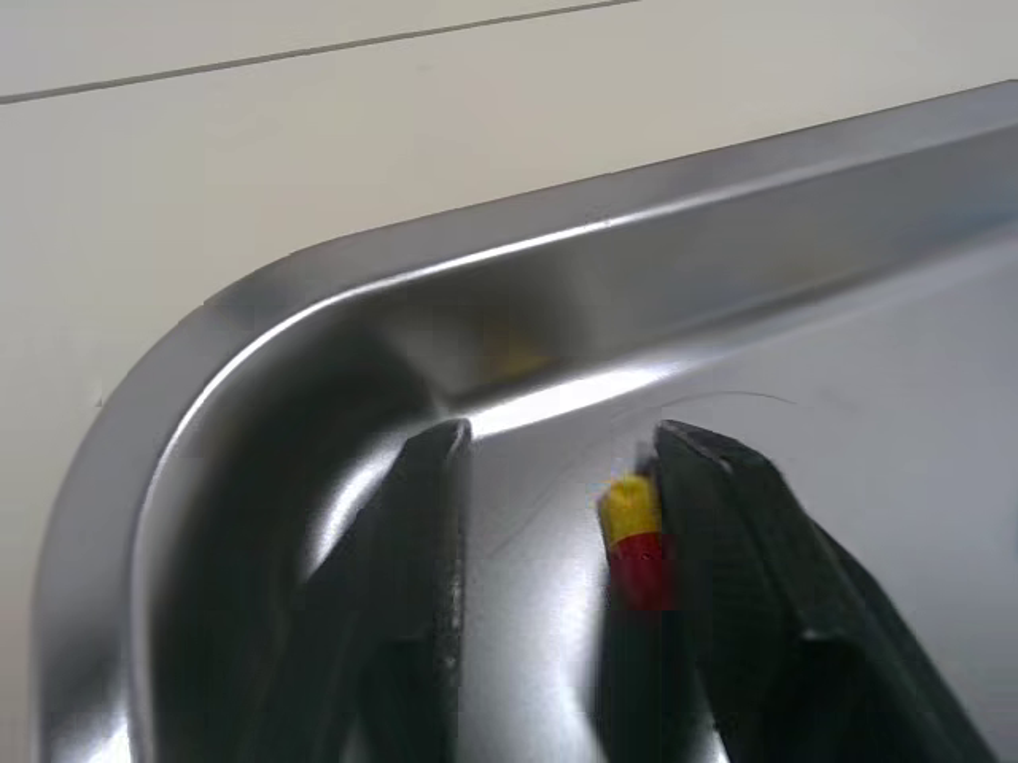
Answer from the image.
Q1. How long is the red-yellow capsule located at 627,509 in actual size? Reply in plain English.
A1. It's about 0.020 metres long.

